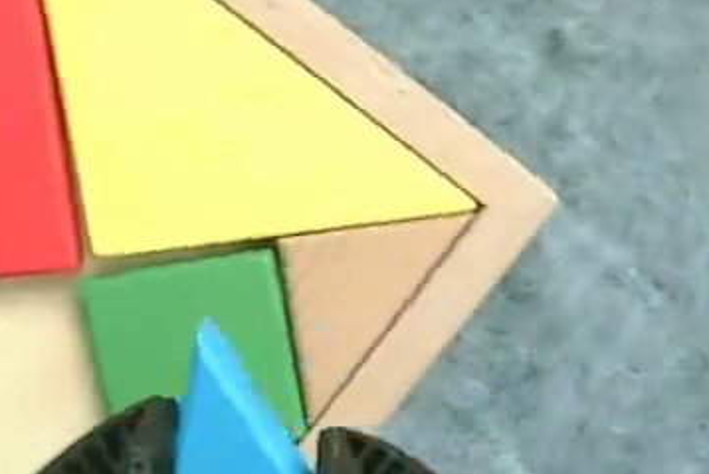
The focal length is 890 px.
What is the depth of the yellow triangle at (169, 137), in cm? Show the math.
Physical size ≈ 4.7 cm
Opposite edges: (87, 245), (253, 28)
Size in pixels = √((253 - 87)² + (245 - 28)²) = 273 px
Depth = focal length · physical size / size in pixels = 890 · 4.7 / 273 = 15.3 cm
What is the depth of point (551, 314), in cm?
16.9
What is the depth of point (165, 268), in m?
0.157
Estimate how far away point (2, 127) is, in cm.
15.3
